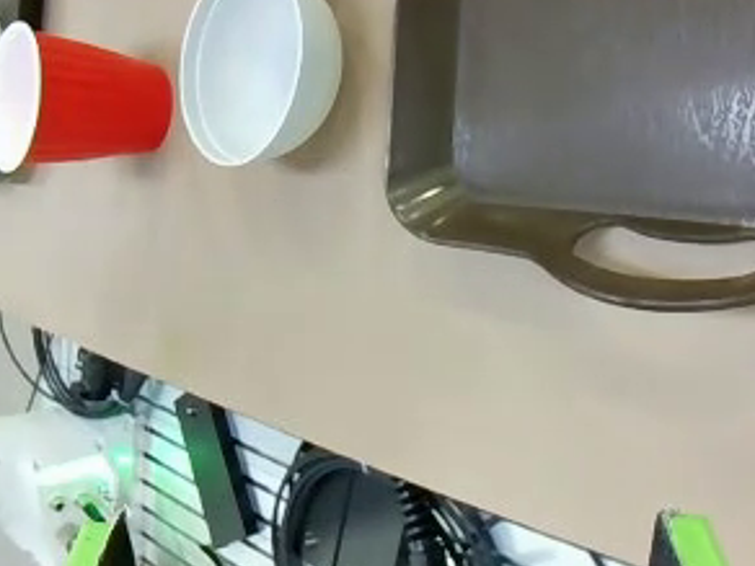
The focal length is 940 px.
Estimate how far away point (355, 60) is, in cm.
48.8
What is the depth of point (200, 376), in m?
0.606
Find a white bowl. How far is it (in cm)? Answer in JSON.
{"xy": [259, 42], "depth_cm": 53.9}
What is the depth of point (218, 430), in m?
0.843
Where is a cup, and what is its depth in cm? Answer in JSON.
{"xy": [65, 96], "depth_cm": 56.1}
